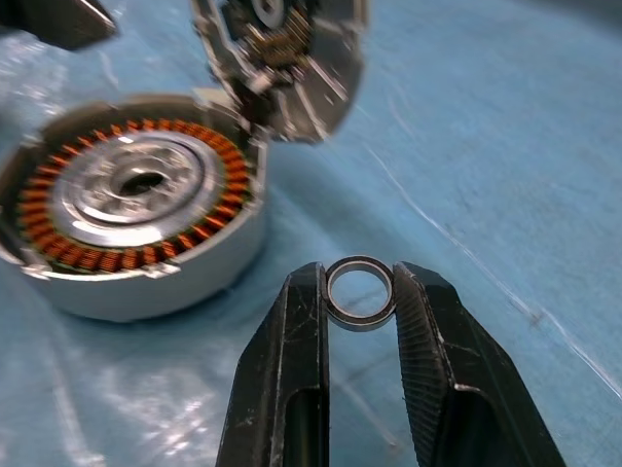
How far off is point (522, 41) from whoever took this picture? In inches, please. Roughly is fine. 11 in
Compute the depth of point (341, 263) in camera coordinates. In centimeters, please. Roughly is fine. 11 cm
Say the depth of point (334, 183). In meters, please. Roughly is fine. 0.19 m
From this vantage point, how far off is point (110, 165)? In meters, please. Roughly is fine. 0.15 m
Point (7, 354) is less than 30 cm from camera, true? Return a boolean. true
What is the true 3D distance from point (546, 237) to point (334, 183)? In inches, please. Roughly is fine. 4 in
